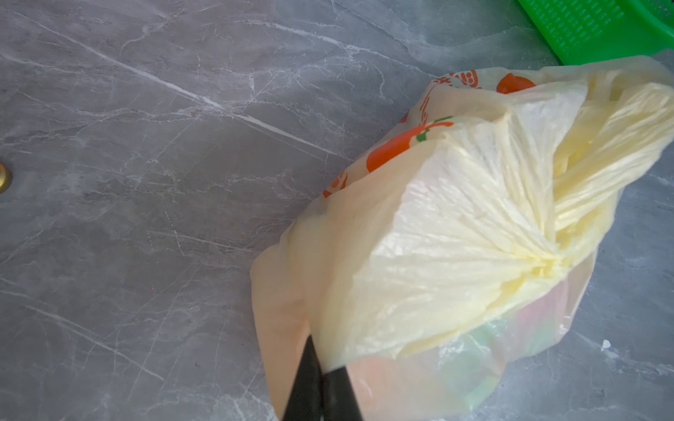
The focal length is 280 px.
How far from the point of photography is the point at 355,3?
0.334 metres

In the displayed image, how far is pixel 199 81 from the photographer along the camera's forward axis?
27.1 centimetres

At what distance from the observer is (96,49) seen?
258 mm

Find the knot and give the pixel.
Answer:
(548, 260)

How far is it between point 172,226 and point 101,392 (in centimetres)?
12.1

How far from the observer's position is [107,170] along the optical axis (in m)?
0.237

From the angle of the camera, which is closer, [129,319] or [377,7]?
[129,319]

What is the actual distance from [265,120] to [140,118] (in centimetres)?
11.7

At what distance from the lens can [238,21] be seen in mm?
296

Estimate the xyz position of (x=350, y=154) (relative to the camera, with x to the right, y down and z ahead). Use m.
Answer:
(0.013, -0.055, 0.285)

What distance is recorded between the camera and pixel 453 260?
3.22 inches

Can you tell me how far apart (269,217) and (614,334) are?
35.7 cm

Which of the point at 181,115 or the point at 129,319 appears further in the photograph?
the point at 181,115

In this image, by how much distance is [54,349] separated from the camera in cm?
20.3

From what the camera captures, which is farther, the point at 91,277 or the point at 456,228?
the point at 91,277

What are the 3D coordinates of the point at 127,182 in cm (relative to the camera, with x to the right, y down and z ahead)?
(-18.9, -2.4, 23.8)

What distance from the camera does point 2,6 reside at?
9.82 inches

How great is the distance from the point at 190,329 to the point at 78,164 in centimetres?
17.0
